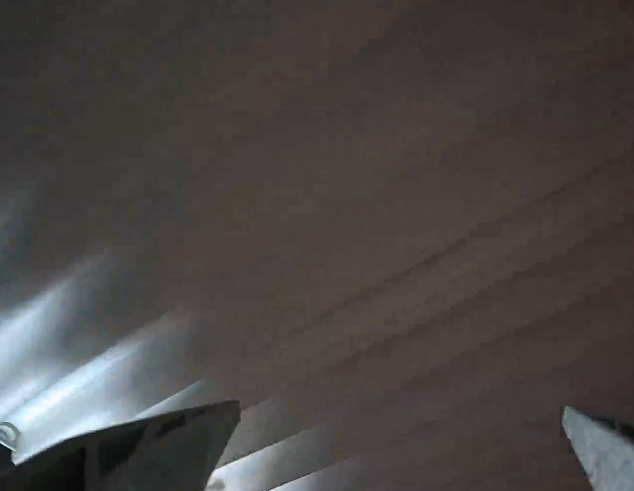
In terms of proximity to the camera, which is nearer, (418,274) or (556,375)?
(418,274)

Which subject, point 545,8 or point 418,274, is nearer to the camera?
point 545,8

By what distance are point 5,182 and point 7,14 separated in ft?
1.215

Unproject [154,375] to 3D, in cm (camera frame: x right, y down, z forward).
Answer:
(-47.1, 36.8, 141.8)

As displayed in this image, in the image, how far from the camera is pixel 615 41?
81.4 centimetres

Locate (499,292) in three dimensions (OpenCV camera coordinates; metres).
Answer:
(0.452, 0.116, 1.167)

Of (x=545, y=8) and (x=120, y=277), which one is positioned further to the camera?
(x=120, y=277)

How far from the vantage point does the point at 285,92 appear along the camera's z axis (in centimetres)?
92.7

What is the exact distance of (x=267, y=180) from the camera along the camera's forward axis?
1.038 m

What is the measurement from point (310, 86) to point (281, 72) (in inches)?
2.27

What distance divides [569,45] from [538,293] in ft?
1.990

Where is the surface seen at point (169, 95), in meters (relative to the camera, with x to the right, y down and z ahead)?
(-0.277, -0.279, 0.941)

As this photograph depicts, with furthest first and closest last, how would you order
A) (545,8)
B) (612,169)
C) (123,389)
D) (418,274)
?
(123,389), (418,274), (612,169), (545,8)

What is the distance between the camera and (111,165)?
1036 mm

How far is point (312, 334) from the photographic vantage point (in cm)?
128.8

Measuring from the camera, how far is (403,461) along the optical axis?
1.618m

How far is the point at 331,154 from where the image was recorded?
0.993 meters

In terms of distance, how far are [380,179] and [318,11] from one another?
1.125 feet

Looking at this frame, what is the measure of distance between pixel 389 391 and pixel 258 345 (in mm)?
411

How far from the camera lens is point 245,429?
5.067ft

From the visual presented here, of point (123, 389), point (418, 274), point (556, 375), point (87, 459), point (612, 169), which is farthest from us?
point (123, 389)

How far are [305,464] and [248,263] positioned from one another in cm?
87.4

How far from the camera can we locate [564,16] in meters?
0.802
